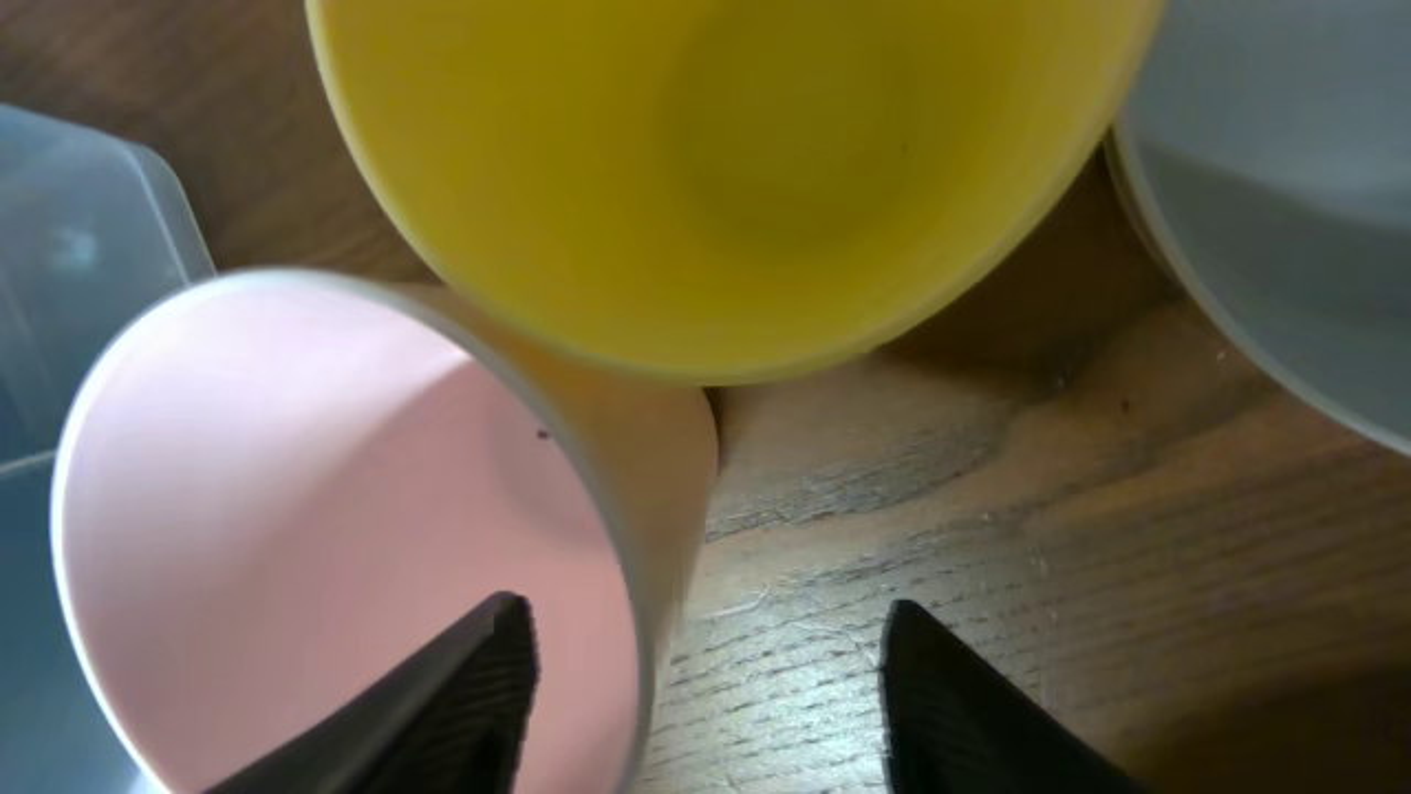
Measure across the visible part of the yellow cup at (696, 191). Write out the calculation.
Physical span ~ 6.1 cm
Endpoints: (375, 191), (1061, 191)
Apparent span = 1061 - 375 = 686 px
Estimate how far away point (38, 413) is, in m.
0.191
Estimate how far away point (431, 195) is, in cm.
7.3
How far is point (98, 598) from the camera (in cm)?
8.8
